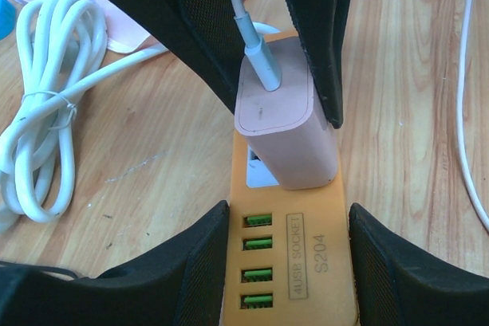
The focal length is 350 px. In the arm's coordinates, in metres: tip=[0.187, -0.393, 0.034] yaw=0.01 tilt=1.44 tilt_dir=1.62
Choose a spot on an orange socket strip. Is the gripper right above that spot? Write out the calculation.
Orange socket strip: at (326, 288)
Where the gripper would land: (294, 207)
Offset right in the picture ≈ 0.015 m
Offset up in the picture ≈ -0.036 m
Picture right, in the arm's axes = (cos(yaw), sin(yaw)) = (cos(0.01), sin(0.01)) = (1.000, 0.010)
Picture up, in the arm's axes = (-sin(yaw), cos(yaw)) = (-0.010, 1.000)
Move = offset right × picture right + offset up × picture up = 0.015 × (1.000, 0.010) + (-0.036) × (-0.010, 1.000) = (0.015, -0.036) m
Target = tip + move = (0.187, -0.393) + (0.015, -0.036) = (0.202, -0.429) m
Distance to move = √(0.015² + (-0.036)²) = 0.039 m
Lined up (within 0.02 m)? 0.039 ≥ 0.02, so no
